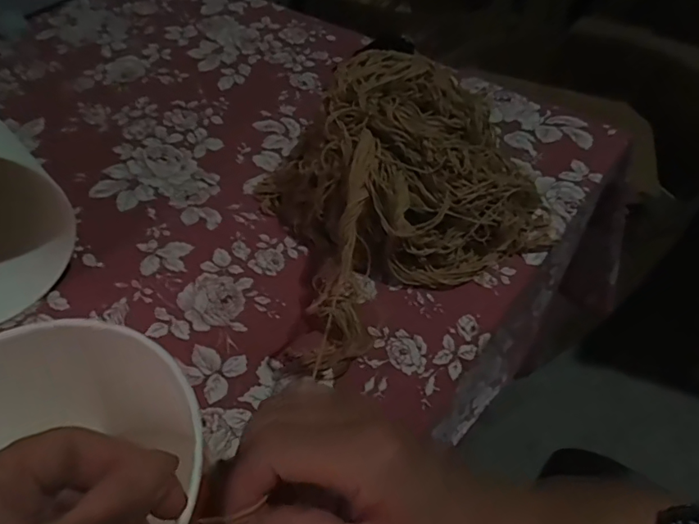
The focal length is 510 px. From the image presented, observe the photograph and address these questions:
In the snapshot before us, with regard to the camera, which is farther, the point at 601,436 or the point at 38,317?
the point at 601,436

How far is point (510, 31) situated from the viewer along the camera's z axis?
1577mm

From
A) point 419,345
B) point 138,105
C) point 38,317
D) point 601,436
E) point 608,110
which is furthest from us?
point 601,436

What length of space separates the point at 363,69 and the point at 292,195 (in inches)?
5.21

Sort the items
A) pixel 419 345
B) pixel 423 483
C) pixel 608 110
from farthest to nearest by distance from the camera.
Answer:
1. pixel 608 110
2. pixel 419 345
3. pixel 423 483

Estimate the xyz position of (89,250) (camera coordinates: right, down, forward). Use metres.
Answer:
(-0.249, -0.011, 0.496)

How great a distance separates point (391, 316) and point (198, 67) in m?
0.467

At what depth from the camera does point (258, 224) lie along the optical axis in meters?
0.499

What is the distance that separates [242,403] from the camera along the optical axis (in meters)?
0.387

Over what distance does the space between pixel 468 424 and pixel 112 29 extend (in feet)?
2.449

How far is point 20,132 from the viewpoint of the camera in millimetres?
611

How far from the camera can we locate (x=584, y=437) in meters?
1.151

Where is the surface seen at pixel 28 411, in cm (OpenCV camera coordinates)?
(-18.8, 8.8, 30.4)

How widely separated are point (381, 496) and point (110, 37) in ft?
2.570

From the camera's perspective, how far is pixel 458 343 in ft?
1.327

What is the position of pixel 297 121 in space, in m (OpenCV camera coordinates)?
(-0.060, -0.165, 0.598)

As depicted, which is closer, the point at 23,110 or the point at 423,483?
the point at 423,483

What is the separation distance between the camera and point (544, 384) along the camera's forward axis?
119.0 centimetres

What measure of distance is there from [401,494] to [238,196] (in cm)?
38.7

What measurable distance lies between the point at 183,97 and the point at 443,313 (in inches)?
17.60

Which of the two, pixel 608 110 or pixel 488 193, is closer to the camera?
pixel 488 193

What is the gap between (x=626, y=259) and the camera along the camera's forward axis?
1.334m

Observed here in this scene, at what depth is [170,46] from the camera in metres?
0.727
